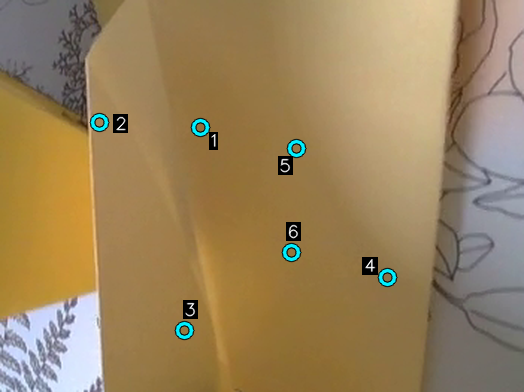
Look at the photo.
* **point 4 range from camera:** 91 mm
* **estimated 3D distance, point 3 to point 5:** 35 mm
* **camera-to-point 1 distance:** 108 mm
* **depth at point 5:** 99 mm
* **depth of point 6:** 99 mm
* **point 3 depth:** 89 mm
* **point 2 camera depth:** 77 mm
